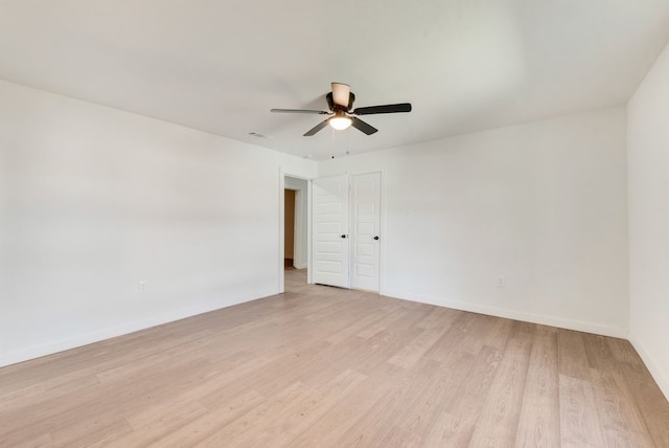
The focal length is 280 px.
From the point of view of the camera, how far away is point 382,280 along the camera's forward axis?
15.9ft

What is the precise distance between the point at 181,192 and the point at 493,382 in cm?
397

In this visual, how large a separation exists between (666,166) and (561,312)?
1.96 meters

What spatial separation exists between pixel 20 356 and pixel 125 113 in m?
2.60

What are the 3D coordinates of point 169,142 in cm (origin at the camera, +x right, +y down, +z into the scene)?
(-211, -104, 356)

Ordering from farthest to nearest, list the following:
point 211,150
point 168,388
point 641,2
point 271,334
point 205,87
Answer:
1. point 211,150
2. point 271,334
3. point 205,87
4. point 168,388
5. point 641,2

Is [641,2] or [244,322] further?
[244,322]

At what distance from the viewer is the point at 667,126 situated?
203 cm

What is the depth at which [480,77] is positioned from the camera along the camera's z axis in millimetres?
2457

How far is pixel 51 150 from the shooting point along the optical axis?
2.73m

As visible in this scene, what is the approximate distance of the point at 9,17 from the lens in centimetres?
176

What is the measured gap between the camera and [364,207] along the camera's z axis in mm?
5094

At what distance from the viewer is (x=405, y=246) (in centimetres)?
459

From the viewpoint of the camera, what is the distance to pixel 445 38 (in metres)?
1.94

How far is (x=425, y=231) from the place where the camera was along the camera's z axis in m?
4.38

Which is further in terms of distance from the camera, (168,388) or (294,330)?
(294,330)

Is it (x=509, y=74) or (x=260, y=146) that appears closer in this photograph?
(x=509, y=74)

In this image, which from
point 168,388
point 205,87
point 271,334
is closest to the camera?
point 168,388

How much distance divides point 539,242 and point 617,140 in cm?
132

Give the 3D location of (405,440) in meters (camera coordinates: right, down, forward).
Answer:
(0.41, 1.25, 1.62)

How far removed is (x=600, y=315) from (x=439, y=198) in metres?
2.28

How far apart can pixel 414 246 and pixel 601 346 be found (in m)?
2.36

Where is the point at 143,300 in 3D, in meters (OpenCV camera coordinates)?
(-2.29, 0.92, 3.34)
